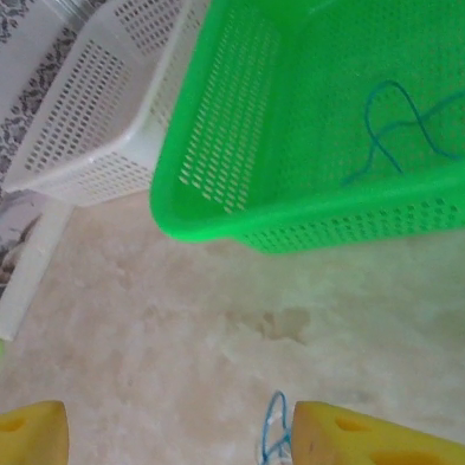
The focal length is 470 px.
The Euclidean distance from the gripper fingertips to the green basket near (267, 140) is 38 centimetres.
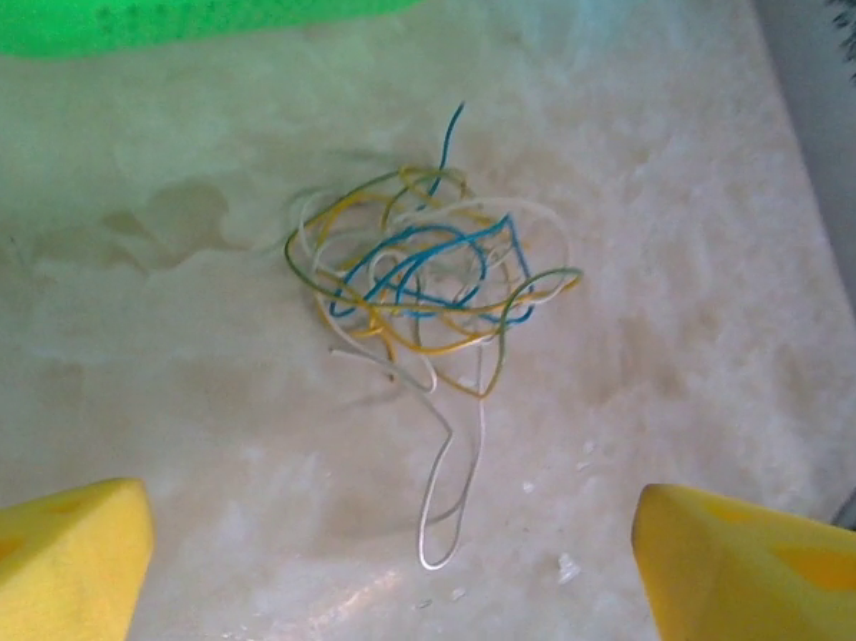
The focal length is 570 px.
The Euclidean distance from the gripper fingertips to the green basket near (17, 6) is 14 centimetres.
